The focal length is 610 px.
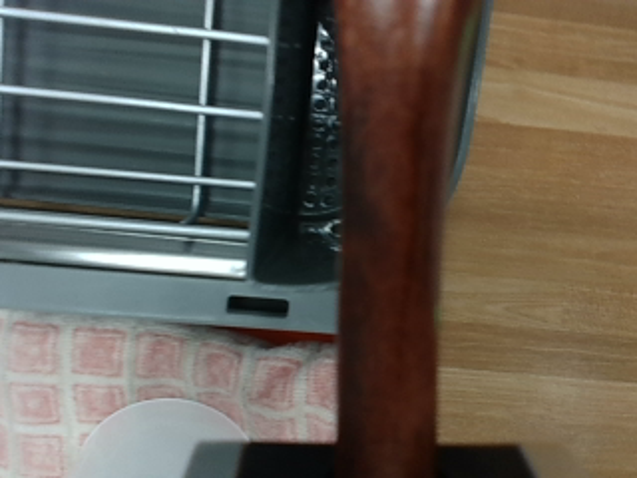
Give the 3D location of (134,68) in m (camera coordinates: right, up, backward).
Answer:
(-0.085, 0.074, -0.269)

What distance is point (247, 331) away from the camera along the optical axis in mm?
225

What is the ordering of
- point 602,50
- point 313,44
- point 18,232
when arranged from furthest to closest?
point 602,50, point 313,44, point 18,232

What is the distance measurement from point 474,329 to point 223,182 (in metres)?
0.161

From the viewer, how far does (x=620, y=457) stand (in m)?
0.352

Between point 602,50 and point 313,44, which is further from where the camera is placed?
point 602,50

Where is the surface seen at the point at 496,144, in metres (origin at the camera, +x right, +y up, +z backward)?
(0.087, 0.048, -0.317)

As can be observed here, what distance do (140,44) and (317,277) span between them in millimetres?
157

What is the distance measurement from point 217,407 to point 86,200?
0.113 m

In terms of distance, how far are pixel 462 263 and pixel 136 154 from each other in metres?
0.174

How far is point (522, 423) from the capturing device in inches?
13.56

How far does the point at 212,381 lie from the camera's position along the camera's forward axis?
221 mm

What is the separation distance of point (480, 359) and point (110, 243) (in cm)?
21.6

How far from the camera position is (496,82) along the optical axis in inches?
12.30

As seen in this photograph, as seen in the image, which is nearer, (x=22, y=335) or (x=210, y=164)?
(x=22, y=335)

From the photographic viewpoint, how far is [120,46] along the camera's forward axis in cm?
26.8

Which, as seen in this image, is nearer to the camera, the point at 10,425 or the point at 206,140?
the point at 10,425

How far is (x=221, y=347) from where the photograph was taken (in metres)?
0.218

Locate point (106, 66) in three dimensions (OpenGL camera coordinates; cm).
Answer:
(-9.7, 7.5, -26.9)

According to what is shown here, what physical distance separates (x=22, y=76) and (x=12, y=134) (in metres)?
0.026

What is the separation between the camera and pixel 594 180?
0.324m

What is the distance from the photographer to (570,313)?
0.335 meters

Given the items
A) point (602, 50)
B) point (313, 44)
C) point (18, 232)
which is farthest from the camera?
point (602, 50)
